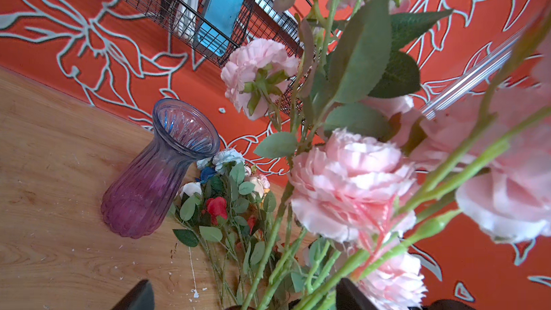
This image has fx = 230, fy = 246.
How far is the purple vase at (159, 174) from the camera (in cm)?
36.1
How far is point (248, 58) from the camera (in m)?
0.212
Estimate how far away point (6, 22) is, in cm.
41.0
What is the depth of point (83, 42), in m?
0.455
